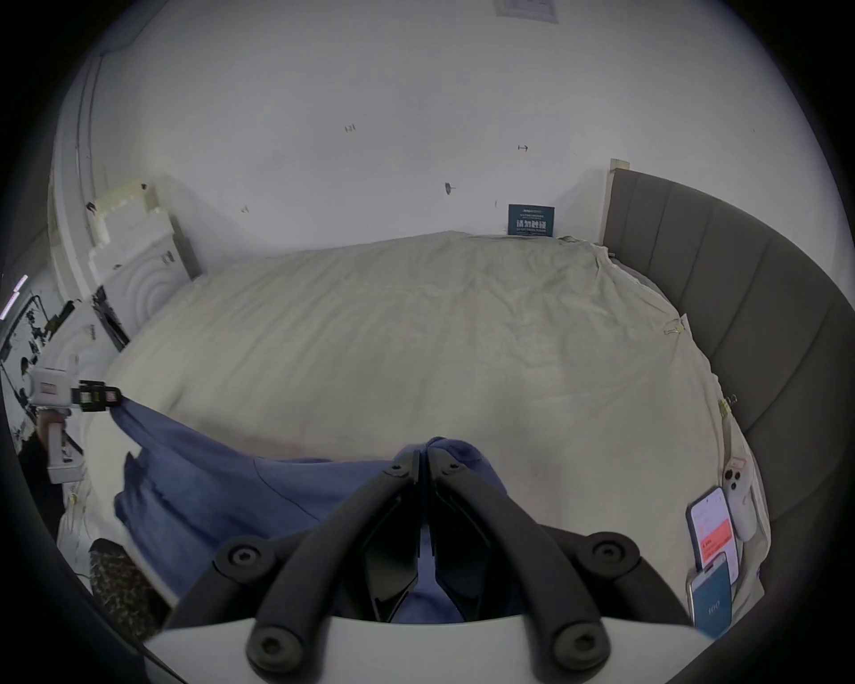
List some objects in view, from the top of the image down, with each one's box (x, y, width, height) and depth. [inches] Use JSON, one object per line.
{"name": "dark teal card", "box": [508, 204, 46, 33], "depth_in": 33.0}
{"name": "beige bed sheet", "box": [86, 232, 649, 370], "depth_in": 12.3}

